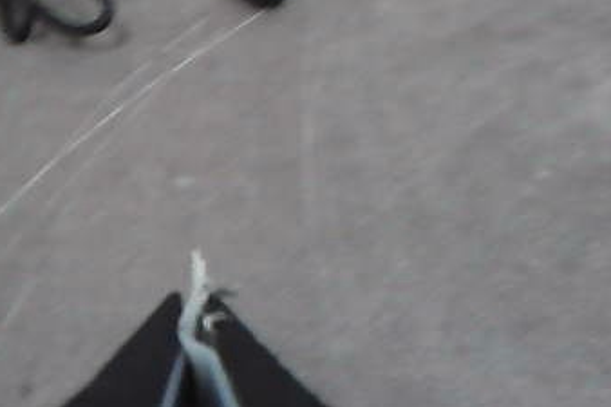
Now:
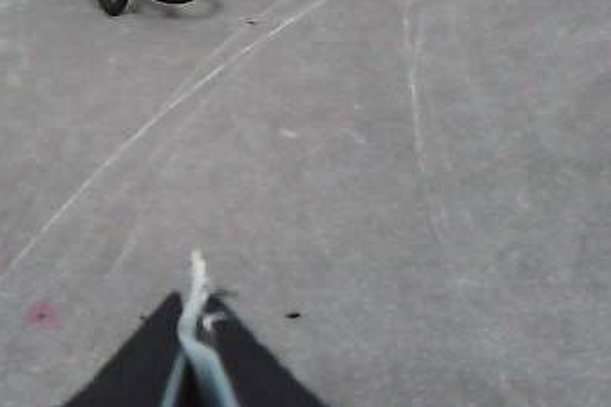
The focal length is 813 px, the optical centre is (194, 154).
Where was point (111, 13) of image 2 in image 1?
[14, 40]
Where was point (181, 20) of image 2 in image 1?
[86, 51]
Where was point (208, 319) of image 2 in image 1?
on the gripper
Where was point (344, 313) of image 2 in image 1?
hidden
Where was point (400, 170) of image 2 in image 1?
[288, 224]
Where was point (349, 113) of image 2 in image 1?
[244, 160]
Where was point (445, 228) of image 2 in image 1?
[326, 288]
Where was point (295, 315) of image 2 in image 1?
hidden
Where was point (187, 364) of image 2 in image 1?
on the gripper
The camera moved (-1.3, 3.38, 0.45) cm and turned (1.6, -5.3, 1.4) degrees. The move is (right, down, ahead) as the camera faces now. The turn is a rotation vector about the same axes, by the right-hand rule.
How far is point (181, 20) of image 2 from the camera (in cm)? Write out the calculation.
Same point in image 1: (86, 51)
Lens distortion: small
Without the rotation = (86, 51) rotated by (-1.6, 5.3, -1.4) degrees = (160, 76)
Disparity in y = 76 − 20 = 56 px
Pixels from centre = 76 − 154 = -78 px
Depth = (focal length × move down − pixels from centre × move ahead) / disparity = (813 × 3.38 − (-78) × 0.45) / 56 = (2747.94 − (-35.1)) / 56 = 2783.04 / 56 = 49.7 cm
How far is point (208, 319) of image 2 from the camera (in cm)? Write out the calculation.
Same point in image 1: it moves with the camera, so can't triangulate
Depth by eye ≈ 11.4 cm
